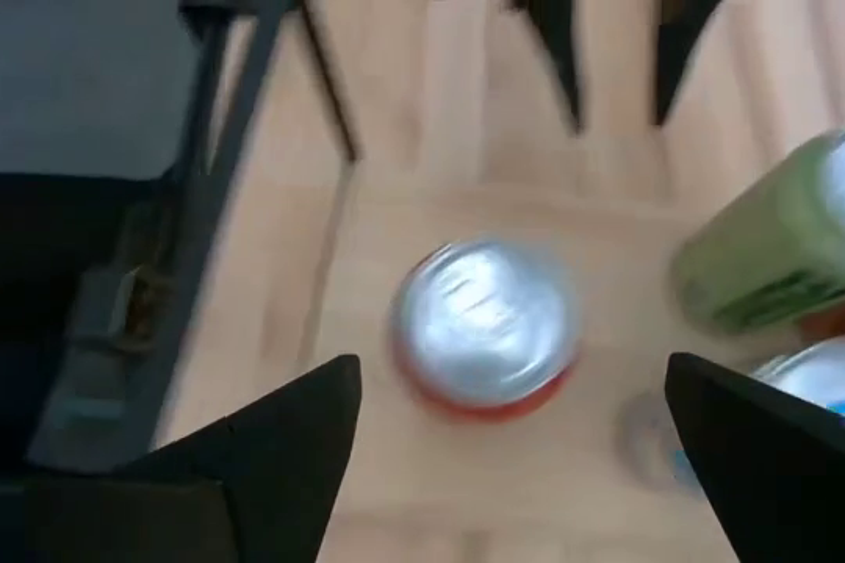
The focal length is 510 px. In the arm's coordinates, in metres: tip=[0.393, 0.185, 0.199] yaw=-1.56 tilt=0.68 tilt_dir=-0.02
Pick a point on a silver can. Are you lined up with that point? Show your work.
Silver can: pixel (484, 311)
Going straight down, the gripper lands at: (499, 398)
Offset right in the picture ≈ -0.005 m
Offset up in the picture ≈ 0.028 m
Picture right, in the arm's axes = (cos(yaw), sin(yaw)) = (cos(-1.56), sin(-1.56)) = (0.011, -1.000)
Picture up, in the arm's axes = (-sin(yaw), cos(yaw)) = (1.000, 0.011)
Move = offset right * picture right + offset up * picture up = -0.005 * (0.011, -1.000) + 0.028 * (1.000, 0.011) = (0.028, 0.005) m
New position = tip + move = (0.393, 0.185) + (0.028, 0.005) = (0.421, 0.190) m
Length of the move = sqrt(0.028^2 + 0.005^2) = 0.028 m
Lined up (within 0.02 m)? 0.028 >= 0.02, so no
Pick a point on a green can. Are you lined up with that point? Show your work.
Green can: pixel (839, 227)
Going straight down, the gripper lands at: (499, 398)
Offset right in the picture ≈ 0.130 m
Offset up in the picture ≈ 0.065 m
Picture right, in the arm's axes = (cos(yaw), sin(yaw)) = (cos(-1.56), sin(-1.56)) = (0.011, -1.000)
Picture up, in the arm's axes = (-sin(yaw), cos(yaw)) = (1.000, 0.011)
Move = offset right * picture right + offset up * picture up = 0.130 * (0.011, -1.000) + 0.065 * (1.000, 0.011) = (0.066, -0.129) m
New position = tip + move = (0.393, 0.185) + (0.066, -0.129) = (0.459, 0.056) m
Length of the move = sqrt(0.066^2 + (-0.129)^2) = 0.145 m
Lined up (within 0.02 m)? 0.145 >= 0.02, so no
